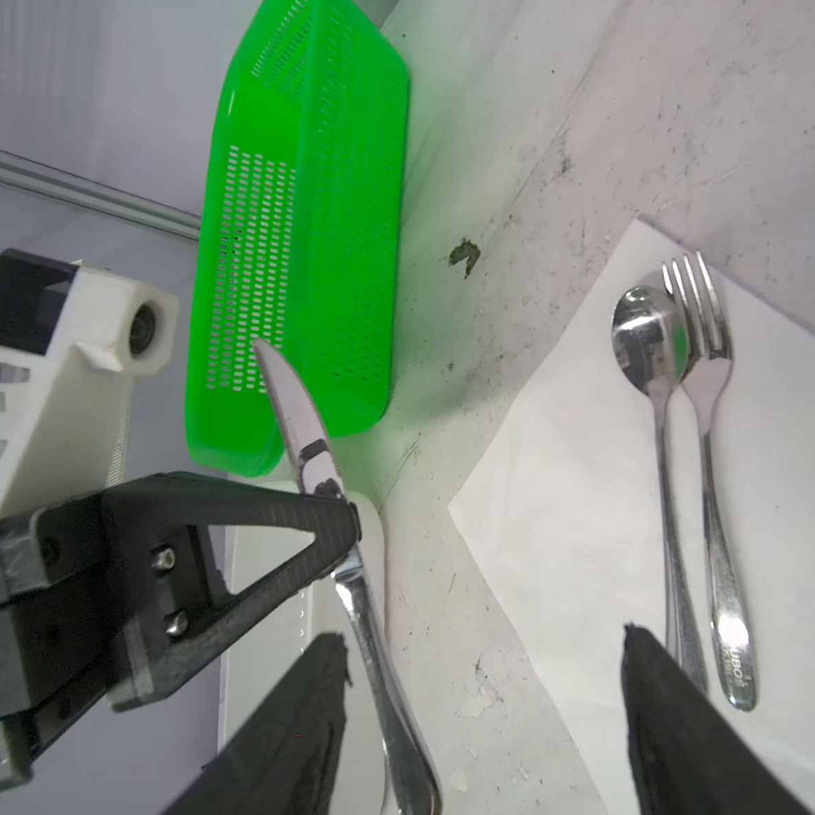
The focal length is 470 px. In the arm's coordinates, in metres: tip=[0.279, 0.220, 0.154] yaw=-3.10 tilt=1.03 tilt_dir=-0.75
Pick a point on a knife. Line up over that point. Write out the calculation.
Knife: at (292, 409)
Spot straight below the gripper: (734, 570)
Error right in the picture: about -0.115 m
Error up in the picture: about 0.060 m
Picture right, in the arm's axes = (cos(yaw), sin(yaw)) = (cos(-3.10), sin(-3.10)) = (-0.999, -0.042)
Picture up, in the arm's axes = (-sin(yaw), cos(yaw)) = (0.042, -0.999)
Move = error right * picture right + error up * picture up = -0.115 * (-0.999, -0.042) + 0.060 * (0.042, -0.999) = (0.117, -0.055) m
Target = tip + move = (0.279, 0.220) + (0.117, -0.055) = (0.396, 0.165) m
Length of the move = sqrt(0.117^2 + (-0.055)^2) = 0.129 m
Lined up already (within 0.02 m)? 0.129 >= 0.02, so no
